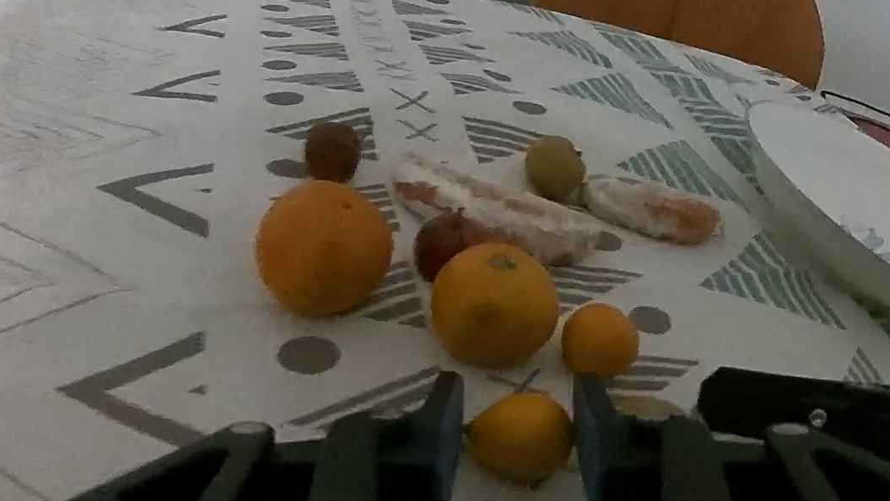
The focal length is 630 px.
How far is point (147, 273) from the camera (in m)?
0.171
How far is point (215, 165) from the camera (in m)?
0.221
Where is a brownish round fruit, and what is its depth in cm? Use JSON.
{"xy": [333, 151], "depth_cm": 23.0}
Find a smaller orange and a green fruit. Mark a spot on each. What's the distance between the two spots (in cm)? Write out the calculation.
Smaller orange: pixel (601, 340), depth ≈ 19.1 cm
Green fruit: pixel (554, 166), depth ≈ 27.1 cm
Gap in the image plane ≈ 6.3 cm
Depth gap = 27.1 − 19.1 = 8.0 cm
Total distance = √(gap in the image plane² + depth gap²) = √(6.3² + 8.0²) = 10.2 cm
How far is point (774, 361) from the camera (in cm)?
23.3
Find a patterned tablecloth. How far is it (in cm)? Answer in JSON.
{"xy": [61, 198], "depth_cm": 17.8}
